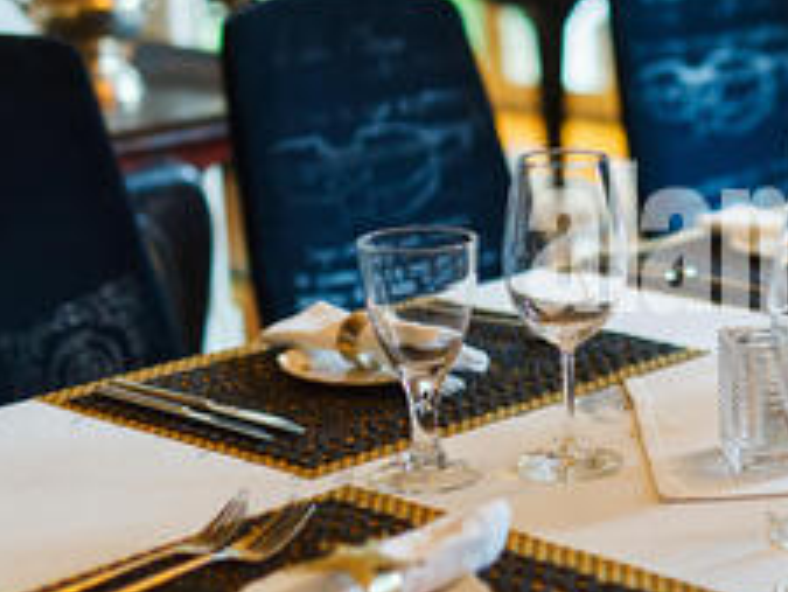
(1) I want to know how far the black and gold placemat seen at [369, 408] is from the camera.
[A] 11.7 feet
[B] 6.2 feet
Solution: B
(2) closer to camera: the surface at [176, 583] or the surface at [691, 292]?
[A] the surface at [176, 583]
[B] the surface at [691, 292]
Solution: A
(3) Depth to the surface at [337, 162], please.
[A] 1.4 feet
[B] 2.5 feet
[C] 4.5 feet
[D] 8.3 feet
Solution: D
